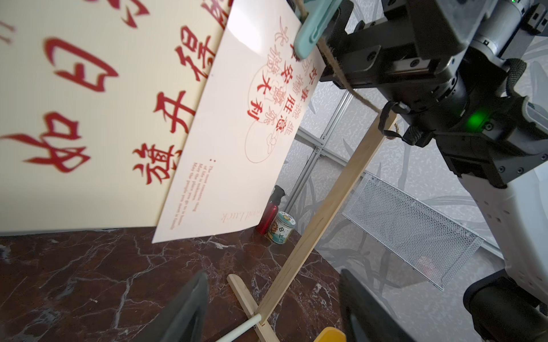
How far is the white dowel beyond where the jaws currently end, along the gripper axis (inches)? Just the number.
5.5
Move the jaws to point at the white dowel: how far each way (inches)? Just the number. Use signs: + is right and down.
[-2.0, +12.9]
